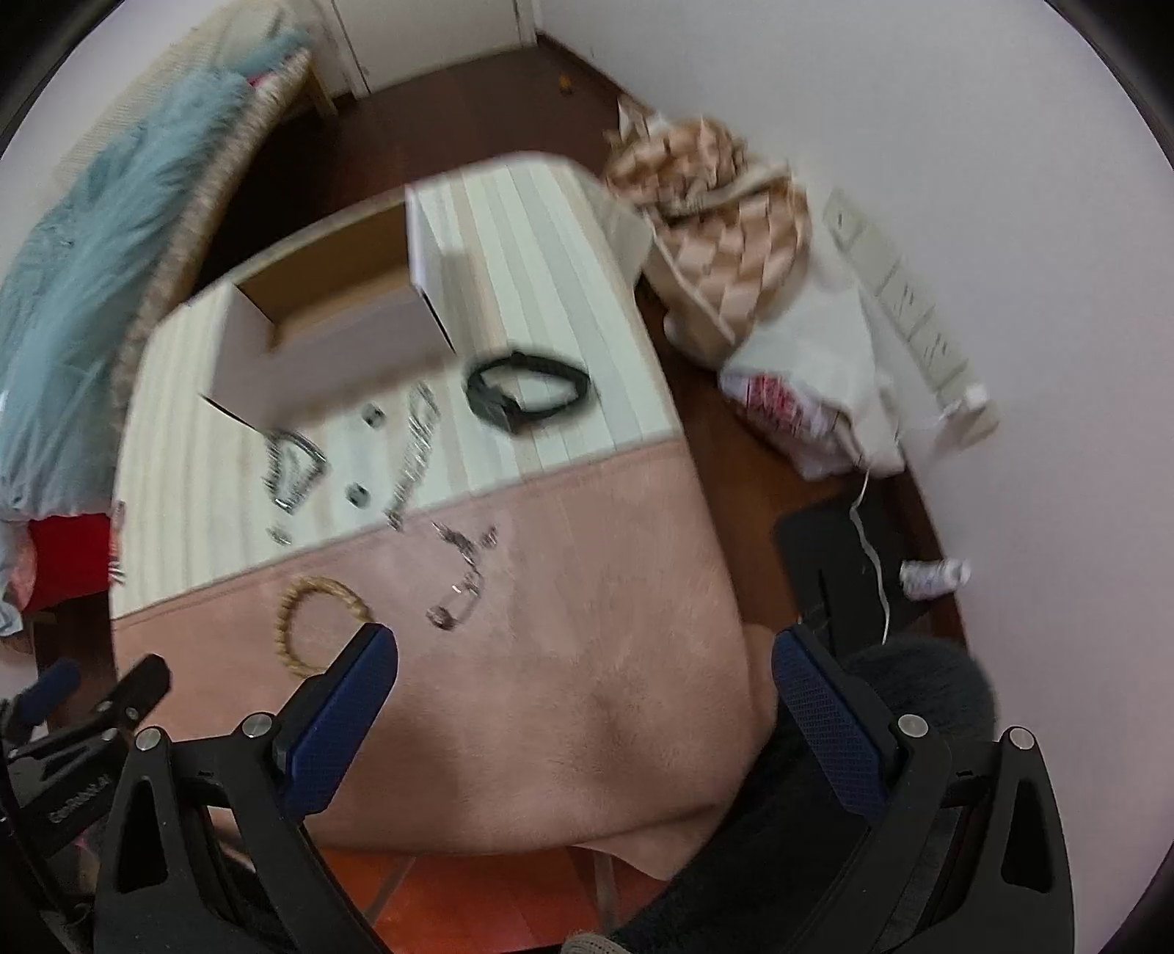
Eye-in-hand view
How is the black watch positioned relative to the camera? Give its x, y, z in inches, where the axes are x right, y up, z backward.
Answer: -1.9, 2.0, -10.0
